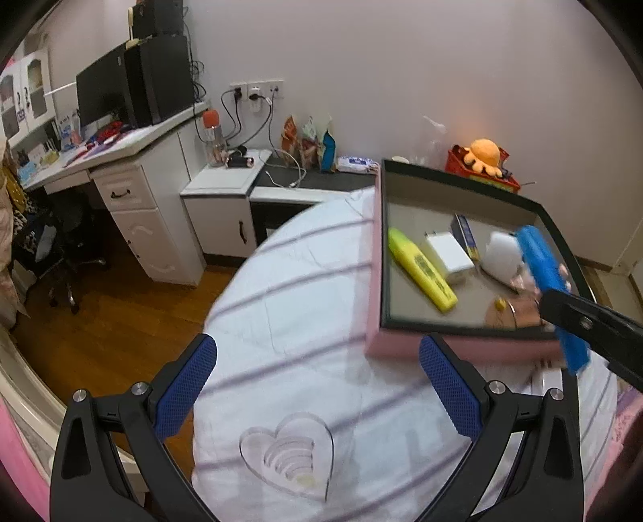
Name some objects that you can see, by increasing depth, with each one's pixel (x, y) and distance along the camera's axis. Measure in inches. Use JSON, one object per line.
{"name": "blue plastic object", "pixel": [462, 407], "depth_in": 2.5}
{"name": "blue plastic object", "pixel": [173, 408], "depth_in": 2.5}
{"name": "white charger", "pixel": [444, 251], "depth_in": 9.1}
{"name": "yellow highlighter", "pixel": [405, 252], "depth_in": 9.3}
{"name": "pink box", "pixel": [409, 198], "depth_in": 12.6}
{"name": "white drawer cabinet", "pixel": [127, 188], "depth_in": 26.3}
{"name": "orange octopus plush", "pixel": [482, 154], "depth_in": 31.2}
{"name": "white drawer cabinet", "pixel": [146, 232], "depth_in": 33.0}
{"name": "red box", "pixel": [453, 165], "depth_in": 36.0}
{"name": "white charger", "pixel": [255, 105], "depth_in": 36.0}
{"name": "clear bottle", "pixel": [216, 155], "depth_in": 37.7}
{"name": "white drawer cabinet", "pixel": [223, 225], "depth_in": 38.9}

